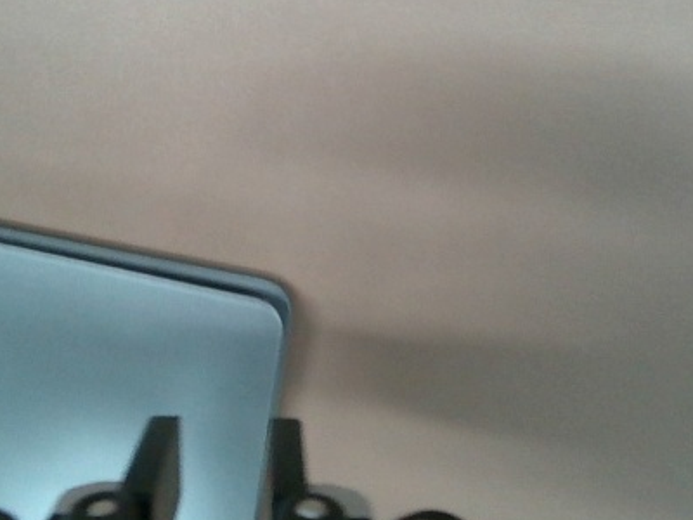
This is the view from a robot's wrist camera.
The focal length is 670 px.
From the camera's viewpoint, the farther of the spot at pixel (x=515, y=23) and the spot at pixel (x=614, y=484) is the spot at pixel (x=614, y=484).
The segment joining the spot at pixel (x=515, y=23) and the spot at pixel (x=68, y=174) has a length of fifteen centimetres.
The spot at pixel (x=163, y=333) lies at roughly twenty-three centimetres from the camera.
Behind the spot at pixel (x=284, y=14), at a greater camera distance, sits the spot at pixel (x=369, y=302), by three centimetres.
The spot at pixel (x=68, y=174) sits twenty-two centimetres from the camera.
